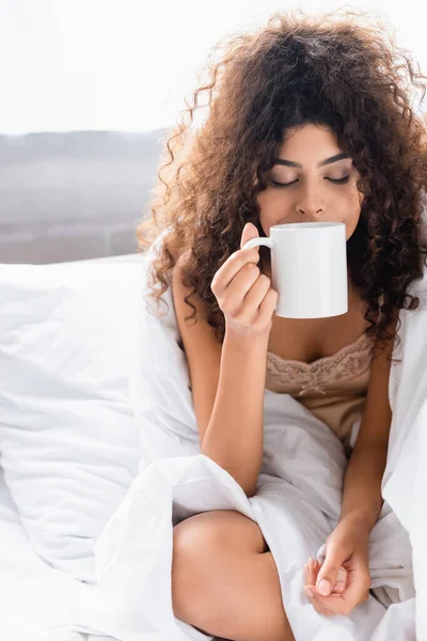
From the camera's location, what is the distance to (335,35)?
1.07m

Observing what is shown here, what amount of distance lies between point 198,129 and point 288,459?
0.52 m

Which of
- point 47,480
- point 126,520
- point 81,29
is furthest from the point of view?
point 81,29

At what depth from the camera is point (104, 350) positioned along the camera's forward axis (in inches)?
55.4

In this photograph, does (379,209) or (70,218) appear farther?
(70,218)

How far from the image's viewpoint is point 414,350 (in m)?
1.05

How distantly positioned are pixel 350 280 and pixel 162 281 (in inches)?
11.4

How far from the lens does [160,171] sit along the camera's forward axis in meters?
1.31

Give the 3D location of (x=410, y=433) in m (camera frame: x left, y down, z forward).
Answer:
(-0.24, 0.14, 0.95)

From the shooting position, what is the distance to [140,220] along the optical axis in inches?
72.9

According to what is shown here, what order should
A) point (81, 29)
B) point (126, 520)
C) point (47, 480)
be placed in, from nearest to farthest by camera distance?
point (126, 520) < point (47, 480) < point (81, 29)

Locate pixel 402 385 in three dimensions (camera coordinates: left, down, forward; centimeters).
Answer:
(-25, 9, 104)

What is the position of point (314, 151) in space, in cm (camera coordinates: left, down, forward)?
(-13, -21, 100)

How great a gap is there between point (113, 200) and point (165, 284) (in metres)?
0.67

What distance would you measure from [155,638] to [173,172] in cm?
72

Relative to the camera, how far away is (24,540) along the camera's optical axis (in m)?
1.18

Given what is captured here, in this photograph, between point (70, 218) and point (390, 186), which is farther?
point (70, 218)

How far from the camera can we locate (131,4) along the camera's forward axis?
1773 millimetres

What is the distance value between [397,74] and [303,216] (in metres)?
0.29

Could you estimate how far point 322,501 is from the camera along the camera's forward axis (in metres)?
1.08

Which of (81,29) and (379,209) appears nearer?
(379,209)

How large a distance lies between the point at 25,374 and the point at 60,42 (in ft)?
2.52

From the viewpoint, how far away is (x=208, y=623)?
35.8 inches
